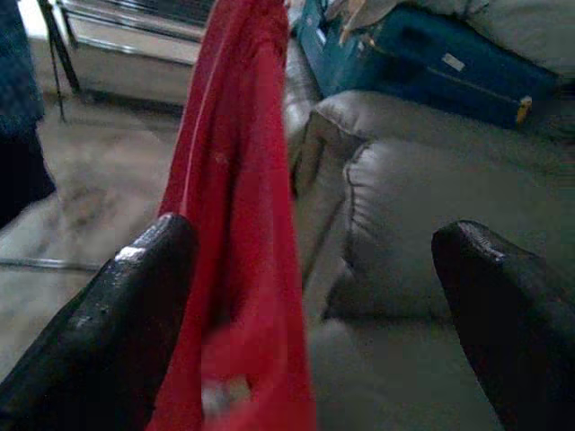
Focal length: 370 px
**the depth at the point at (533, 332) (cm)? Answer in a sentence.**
From the viewpoint of this photo, the point at (533, 332) is 6.3 centimeters away.

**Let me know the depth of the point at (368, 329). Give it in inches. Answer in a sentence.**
From the lens, the point at (368, 329) is about 16.2 inches away.

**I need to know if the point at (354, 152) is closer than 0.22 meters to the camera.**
nope

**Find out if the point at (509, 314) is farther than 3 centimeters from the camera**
yep

